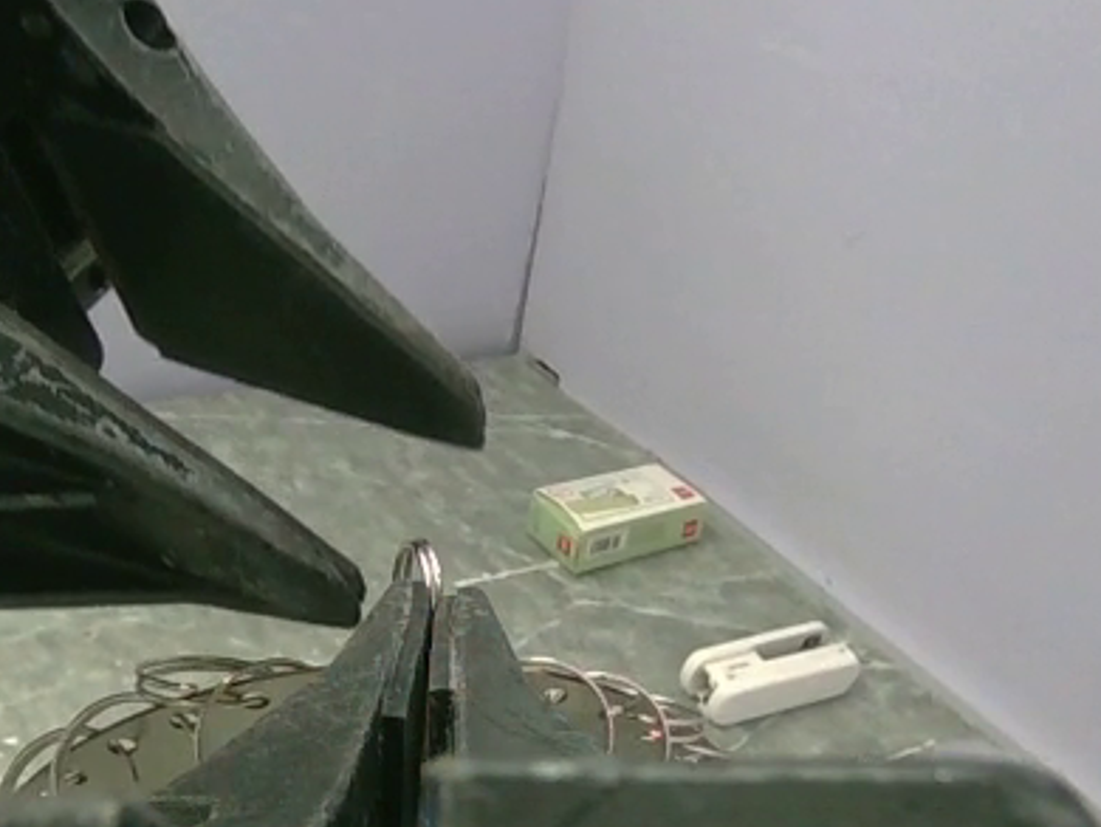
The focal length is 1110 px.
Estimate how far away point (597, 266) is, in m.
0.92
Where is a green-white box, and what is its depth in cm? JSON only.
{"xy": [625, 515], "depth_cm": 72.6}
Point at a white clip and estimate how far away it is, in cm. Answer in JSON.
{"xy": [783, 670], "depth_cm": 62.3}
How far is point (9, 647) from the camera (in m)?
0.59
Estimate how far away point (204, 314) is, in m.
0.20
